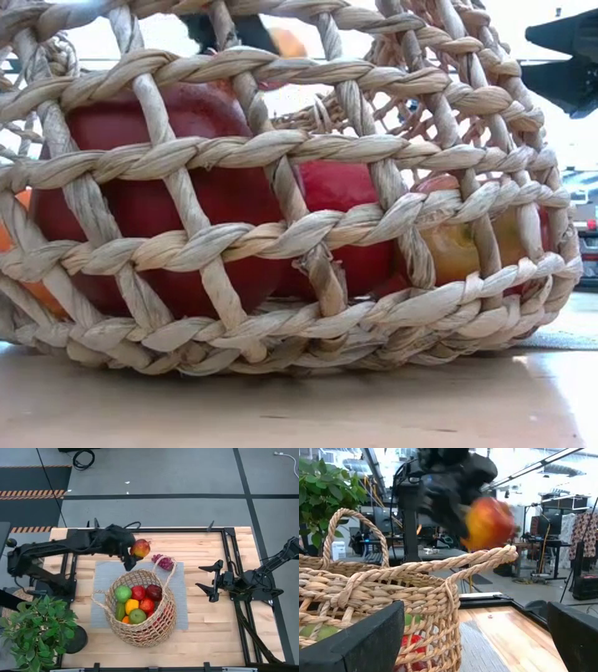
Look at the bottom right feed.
**Tell me the sideways distance I'd have to cover to line up with the basket seen at column 344, row 604. Answer in cm. Reply in plain English.**
11.0 centimetres left or so.

**Would the hand remain short of the basket seen at column 344, row 604 following a 3 centimetres forward move along its axis? True or false?**
true

